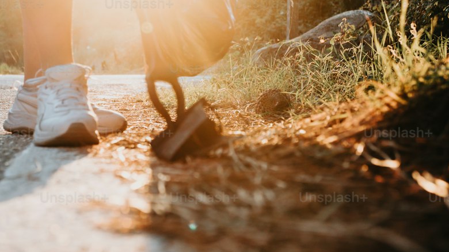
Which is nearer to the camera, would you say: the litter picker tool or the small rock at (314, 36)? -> litter picker tool
